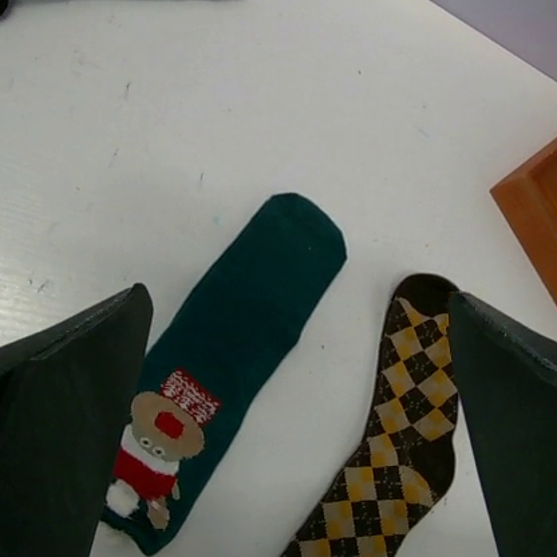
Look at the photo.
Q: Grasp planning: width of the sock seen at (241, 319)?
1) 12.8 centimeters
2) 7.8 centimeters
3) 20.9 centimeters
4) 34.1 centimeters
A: 2)
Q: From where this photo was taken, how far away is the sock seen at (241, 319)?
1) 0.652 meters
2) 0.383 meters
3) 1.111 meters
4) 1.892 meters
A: 2)
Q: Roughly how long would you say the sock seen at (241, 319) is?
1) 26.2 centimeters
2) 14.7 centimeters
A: 1)
